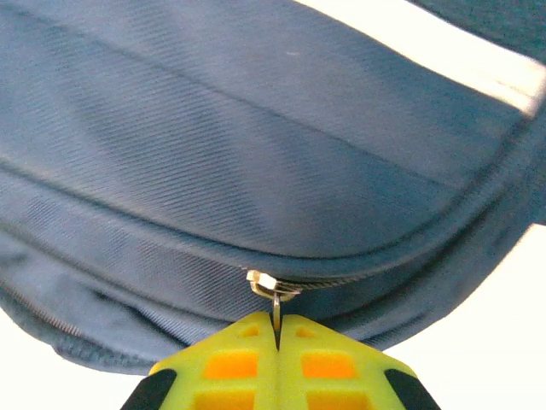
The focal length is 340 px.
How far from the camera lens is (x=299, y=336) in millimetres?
78

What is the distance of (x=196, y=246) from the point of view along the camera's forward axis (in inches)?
3.72

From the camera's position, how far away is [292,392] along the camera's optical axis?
5.6cm

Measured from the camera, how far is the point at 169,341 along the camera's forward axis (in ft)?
0.364

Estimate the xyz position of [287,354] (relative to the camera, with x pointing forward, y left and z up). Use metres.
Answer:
(0.069, -0.003, -0.030)

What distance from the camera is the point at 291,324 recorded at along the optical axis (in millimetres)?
83

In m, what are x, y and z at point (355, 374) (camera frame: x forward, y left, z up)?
(0.064, -0.016, -0.032)

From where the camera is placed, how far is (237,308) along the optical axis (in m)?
0.104

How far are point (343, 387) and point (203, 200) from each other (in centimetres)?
5.7

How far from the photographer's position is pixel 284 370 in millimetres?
63

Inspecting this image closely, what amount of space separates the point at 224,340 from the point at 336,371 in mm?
25

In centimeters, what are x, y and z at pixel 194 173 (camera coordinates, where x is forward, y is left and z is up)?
(9.1, 2.2, 0.9)

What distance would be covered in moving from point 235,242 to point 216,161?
2.3 centimetres

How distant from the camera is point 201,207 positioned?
0.300 ft

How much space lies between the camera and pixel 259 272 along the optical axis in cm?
9.6
